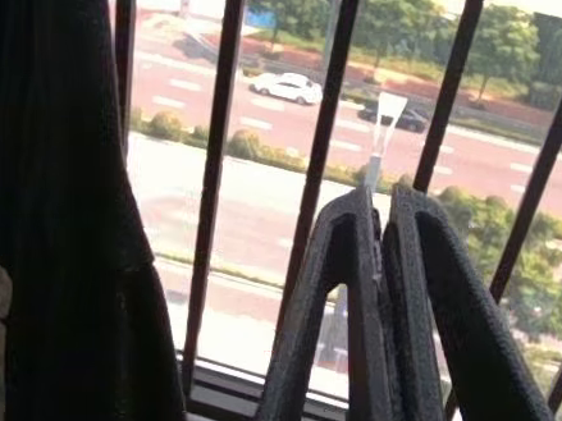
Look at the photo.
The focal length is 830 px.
If I drew a straight line from the point at (309,53) to the point at (181,8), how long would it be (mm)?
~166 mm
Measure the straight-line distance from the point at (225,115) to the point at (293,90). Measure in mm.
~98 mm
Could you work out the distance between the point at (420,142) and the point at (191,307) (mm)?
~430 mm
Estimate how far from the lens the point at (309,53) is. Measure in mm.
~1009 mm
